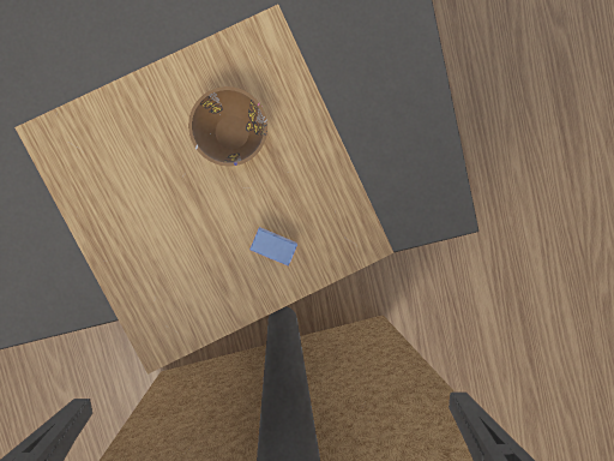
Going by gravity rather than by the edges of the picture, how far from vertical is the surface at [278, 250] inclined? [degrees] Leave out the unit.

90

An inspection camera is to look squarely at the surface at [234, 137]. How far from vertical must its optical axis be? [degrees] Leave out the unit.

0

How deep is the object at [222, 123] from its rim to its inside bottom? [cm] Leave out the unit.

3.8

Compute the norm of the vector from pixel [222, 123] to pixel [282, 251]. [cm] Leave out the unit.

16.1

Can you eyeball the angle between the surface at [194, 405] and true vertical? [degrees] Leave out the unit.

0

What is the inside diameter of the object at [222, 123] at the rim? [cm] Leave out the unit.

7.5

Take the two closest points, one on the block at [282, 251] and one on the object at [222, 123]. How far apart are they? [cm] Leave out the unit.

7.2

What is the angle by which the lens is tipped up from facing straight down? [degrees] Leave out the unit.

5

